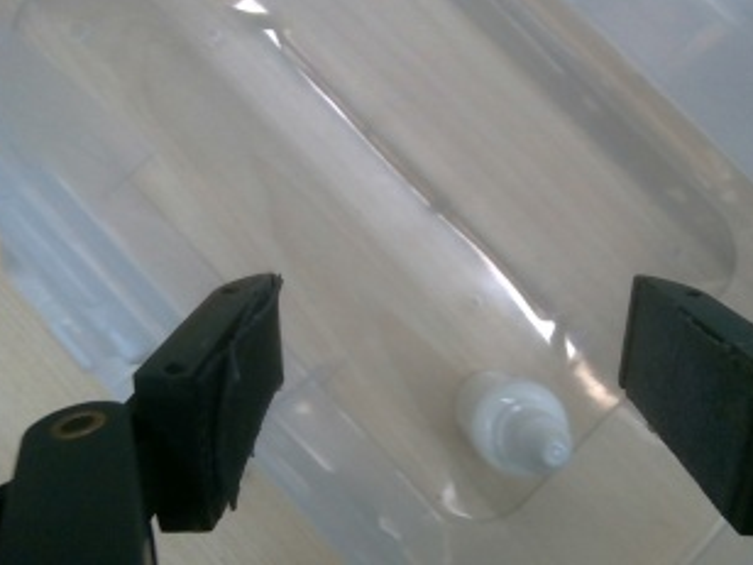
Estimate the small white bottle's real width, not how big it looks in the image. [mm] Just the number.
51
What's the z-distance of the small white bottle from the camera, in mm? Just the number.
220
